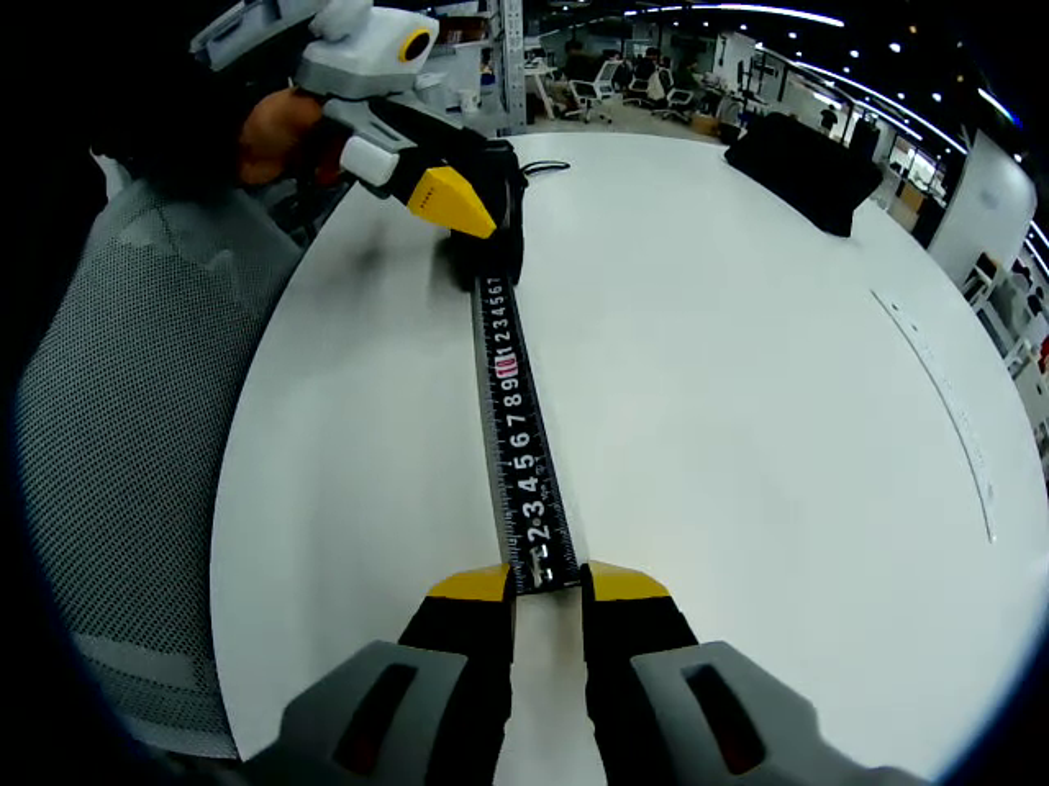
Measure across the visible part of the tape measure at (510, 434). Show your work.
Physical size ≈ 2.5 cm
Endpoints: (486, 440), (543, 427)
Size in the image = √((543 − 486)² + (440 − 427)²) = 58 px
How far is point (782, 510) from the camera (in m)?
0.130
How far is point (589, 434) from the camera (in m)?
0.157
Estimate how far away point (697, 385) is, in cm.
17.0
